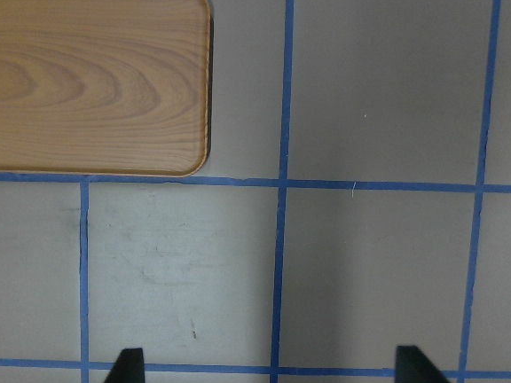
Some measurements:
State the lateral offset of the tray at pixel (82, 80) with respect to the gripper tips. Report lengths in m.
For the tray at pixel (82, 80): 0.194 m to the left.
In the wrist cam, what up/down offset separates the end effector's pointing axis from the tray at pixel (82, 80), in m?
You need 0.172 m up.
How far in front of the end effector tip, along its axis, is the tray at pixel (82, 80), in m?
Estimated 0.345 m.
